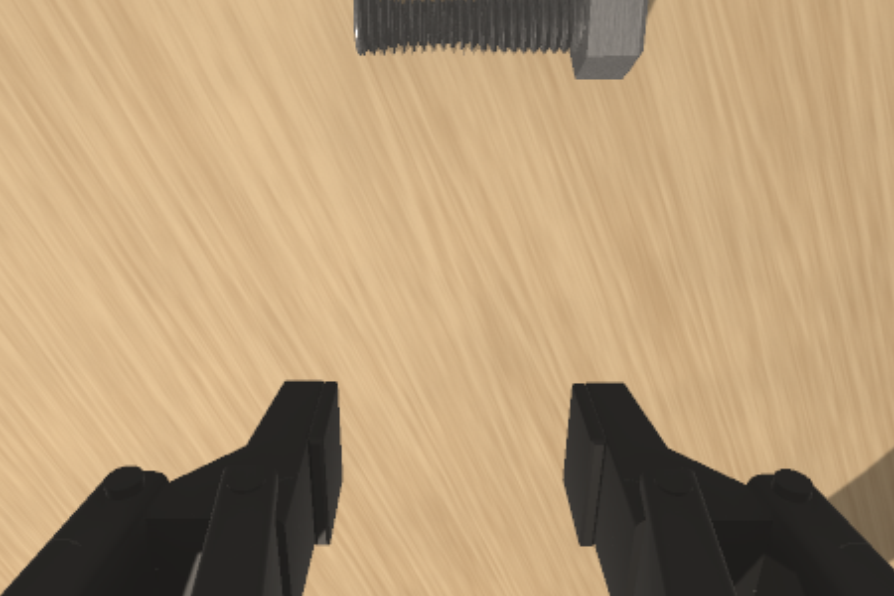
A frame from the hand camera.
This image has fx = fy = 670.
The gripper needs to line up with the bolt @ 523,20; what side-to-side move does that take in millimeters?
right by 24

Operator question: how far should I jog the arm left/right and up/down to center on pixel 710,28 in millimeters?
right by 90, up by 56

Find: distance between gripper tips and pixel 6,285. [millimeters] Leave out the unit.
227

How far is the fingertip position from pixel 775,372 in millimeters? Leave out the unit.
217

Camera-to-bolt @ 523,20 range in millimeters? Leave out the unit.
206

